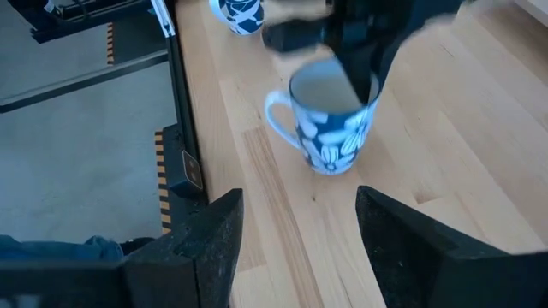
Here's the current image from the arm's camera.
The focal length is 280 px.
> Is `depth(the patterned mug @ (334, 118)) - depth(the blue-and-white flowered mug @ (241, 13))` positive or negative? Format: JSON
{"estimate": "negative"}
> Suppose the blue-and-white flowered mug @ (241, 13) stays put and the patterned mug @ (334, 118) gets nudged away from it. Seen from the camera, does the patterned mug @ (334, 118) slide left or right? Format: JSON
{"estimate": "right"}
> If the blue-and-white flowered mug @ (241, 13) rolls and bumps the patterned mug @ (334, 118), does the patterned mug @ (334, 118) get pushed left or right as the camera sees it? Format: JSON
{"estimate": "right"}
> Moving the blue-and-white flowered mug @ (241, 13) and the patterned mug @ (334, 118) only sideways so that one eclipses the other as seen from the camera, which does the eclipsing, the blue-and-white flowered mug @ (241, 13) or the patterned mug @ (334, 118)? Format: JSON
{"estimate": "the patterned mug"}
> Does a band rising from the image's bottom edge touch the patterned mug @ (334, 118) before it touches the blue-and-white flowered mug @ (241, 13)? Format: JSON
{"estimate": "yes"}
